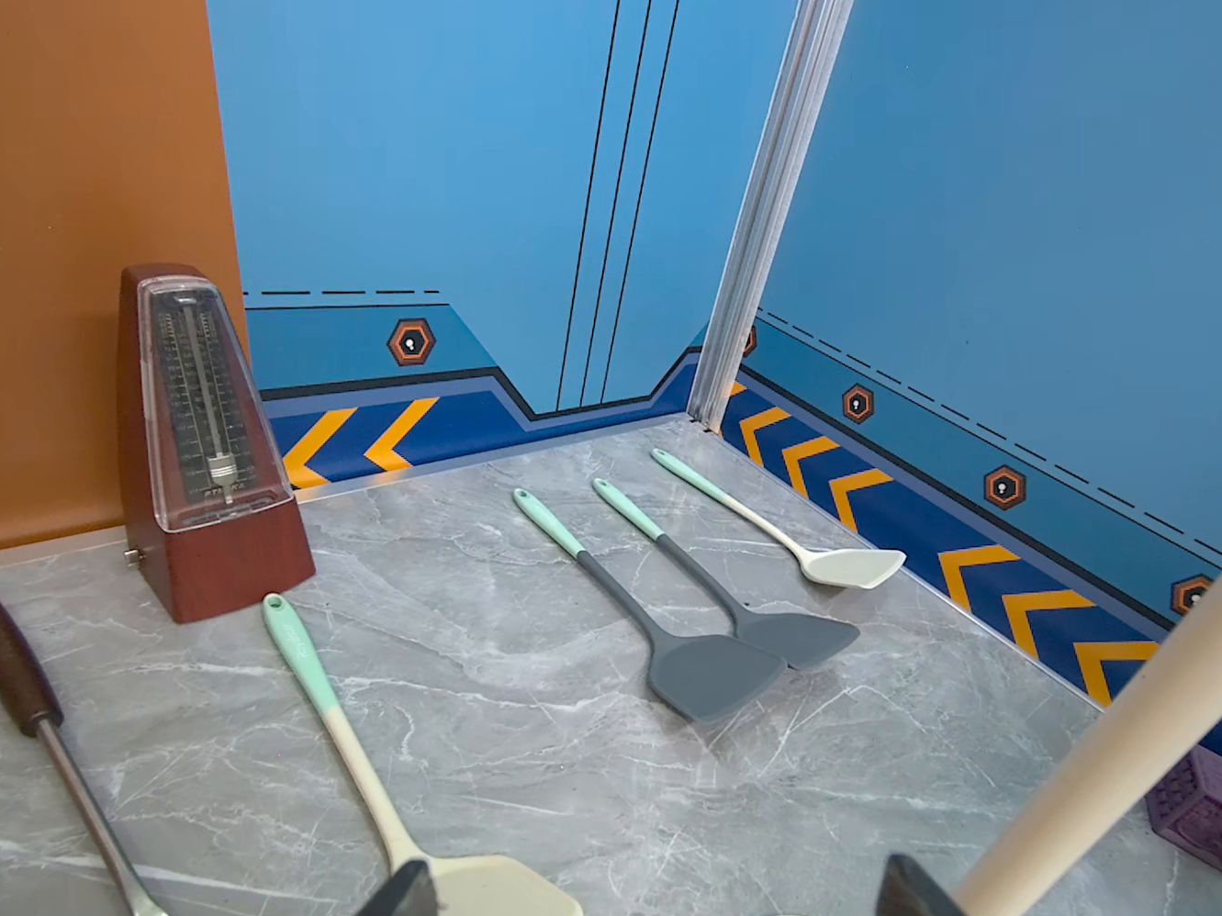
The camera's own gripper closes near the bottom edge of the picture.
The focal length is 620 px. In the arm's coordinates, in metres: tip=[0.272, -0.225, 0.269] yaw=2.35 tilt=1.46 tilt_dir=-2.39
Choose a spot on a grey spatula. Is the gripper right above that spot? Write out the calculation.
Grey spatula: pixel (708, 671)
Going straight down, the gripper lands: below the picture
Gap right in the picture ≈ 0.097 m
Gap up in the picture ≈ 0.295 m
Picture right, in the arm's axes = (cos(yaw), sin(yaw)) = (cos(2.35), sin(2.35)) = (-0.703, 0.711)
Picture up, in the arm's axes = (-sin(yaw), cos(yaw)) = (-0.711, -0.703)
Move = gap right × picture right + gap up × picture up = 0.097 × (-0.703, 0.711) + 0.295 × (-0.711, -0.703) = (-0.278, -0.138) m
New position = tip + move = (0.272, -0.225) + (-0.278, -0.138) = (-0.006, -0.363) m
Length of the move = √((-0.278)² + (-0.138)²) = 0.310 m
Lined up (within 0.02 m)? 0.310 ≥ 0.02, so no
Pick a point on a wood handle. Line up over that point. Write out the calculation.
Wood handle: pixel (4, 652)
Going straight down, the gripper lands: below the picture
Gap right in the picture ≈ -0.322 m
Gap up in the picture ≈ 0.207 m
Picture right, in the arm's axes = (cos(yaw), sin(yaw)) = (cos(2.35), sin(2.35)) = (-0.703, 0.711)
Picture up, in the arm's axes = (-sin(yaw), cos(yaw)) = (-0.711, -0.703)
Move = gap right × picture right + gap up × picture up = -0.322 × (-0.703, 0.711) + 0.207 × (-0.711, -0.703) = (0.079, -0.374) m
New position = tip + move = (0.272, -0.225) + (0.079, -0.374) = (0.351, -0.599) m
Length of the move = √(0.079² + (-0.374)²) = 0.382 m
Lined up to begin with (within 0.02 m)? 0.382 ≥ 0.02, so no
